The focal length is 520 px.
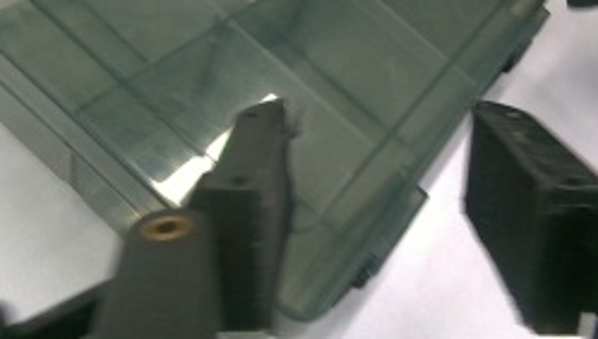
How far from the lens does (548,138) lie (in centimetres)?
8.9

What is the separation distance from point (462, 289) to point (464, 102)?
0.205ft

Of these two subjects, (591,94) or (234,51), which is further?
(591,94)

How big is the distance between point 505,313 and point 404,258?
40 millimetres

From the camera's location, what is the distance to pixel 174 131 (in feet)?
0.380

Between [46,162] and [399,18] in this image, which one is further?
[399,18]

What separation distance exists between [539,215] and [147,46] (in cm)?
9.7

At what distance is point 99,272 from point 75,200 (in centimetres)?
2.1

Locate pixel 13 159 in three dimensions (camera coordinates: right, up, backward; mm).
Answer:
(-77, 3, -143)

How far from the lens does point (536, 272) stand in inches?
3.10

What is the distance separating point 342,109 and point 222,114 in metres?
0.036

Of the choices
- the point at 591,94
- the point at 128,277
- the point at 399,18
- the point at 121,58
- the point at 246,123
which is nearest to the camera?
the point at 128,277

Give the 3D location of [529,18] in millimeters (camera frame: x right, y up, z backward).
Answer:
(90, 59, -195)

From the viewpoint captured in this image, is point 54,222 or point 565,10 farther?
point 565,10

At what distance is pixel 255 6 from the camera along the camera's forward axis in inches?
5.83

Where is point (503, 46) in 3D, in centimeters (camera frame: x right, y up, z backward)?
(7.2, 4.3, -17.8)

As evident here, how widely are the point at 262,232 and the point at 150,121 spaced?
0.053 m

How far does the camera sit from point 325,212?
122 mm

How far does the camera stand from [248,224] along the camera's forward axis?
7.7cm

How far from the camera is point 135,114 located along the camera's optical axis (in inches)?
4.64

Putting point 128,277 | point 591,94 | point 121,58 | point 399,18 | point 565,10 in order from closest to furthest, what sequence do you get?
point 128,277
point 121,58
point 399,18
point 591,94
point 565,10

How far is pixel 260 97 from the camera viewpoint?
0.133 metres

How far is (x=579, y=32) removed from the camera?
0.905ft
